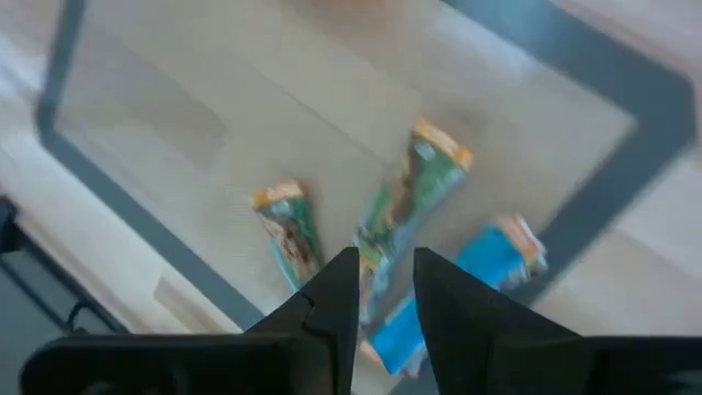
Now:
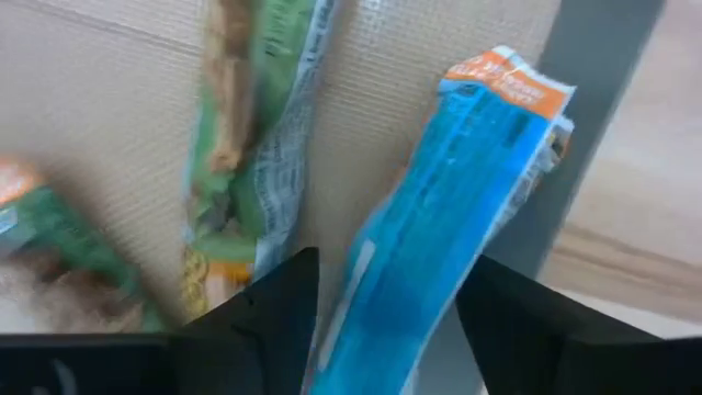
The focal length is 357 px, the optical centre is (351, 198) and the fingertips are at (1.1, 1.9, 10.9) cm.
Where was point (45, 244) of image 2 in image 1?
[294, 221]
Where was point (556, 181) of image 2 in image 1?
[529, 289]
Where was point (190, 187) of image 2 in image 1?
[365, 224]
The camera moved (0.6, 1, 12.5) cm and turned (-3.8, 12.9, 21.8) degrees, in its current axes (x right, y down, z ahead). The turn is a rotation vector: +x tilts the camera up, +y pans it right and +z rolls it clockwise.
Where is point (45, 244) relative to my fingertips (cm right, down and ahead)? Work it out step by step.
Match in image 1: (294, 221)
Lens distortion: small
Corrected for the turn = (294, 221) rotated by (3.8, -12.9, -21.8) degrees = (219, 235)
Parallax in x = 219 - 45 = 174 px
Pixels from centre = 219 - 351 = -132 px
Depth = (focal length × move right - pixels from centre × move ahead) / parallax = (357 × 0.6 - (-132) × 12.5) / 174 = (214.2 - (-1650)) / 174 = 1864.2 / 174 = 10.7 cm
Right of the camera = (x - centre x) × depth / focal length = (45 - 351) × 10.7 / 357 = -9.2 cm
Down from the camera = (y - centre y) × depth / focal length = (244 - 198) × 10.7 / 357 = 1.4 cm
From the fingertips = (right, down, depth) - fingertips = (-9.2, 1.4, 10.7) - (1.1, 1.9, 10.9) = (-10.3, -0.5, -0.2) cm
Between the fingers? no
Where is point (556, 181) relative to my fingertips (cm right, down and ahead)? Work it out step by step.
Match in image 1: (529, 289)
Lens distortion: small
Corrected for the turn = (529, 289) rotated by (3.8, -12.9, -21.8) degrees = (452, 207)
Parallax in x = 452 - 556 = -104 px
Pixels from centre = 452 - 351 = 101 px
Depth = (focal length × move right - pixels from centre × move ahead) / parallax = (357 × 0.6 - 101 × 12.5) / (-104) = (214.2 - 1262.5) / (-104) = -1048.3 / (-104) = 10.1 cm
Right of the camera = (x - centre x) × depth / focal length = (556 - 351) × 10.1 / 357 = 5.8 cm
Down from the camera = (y - centre y) × depth / focal length = (181 - 198) × 10.1 / 357 = -0.5 cm
From the fingertips = (right, down, depth) - fingertips = (5.8, -0.5, 10.1) - (1.1, 1.9, 10.9) = (4.7, -2.4, -0.8) cm
Between the fingers? no
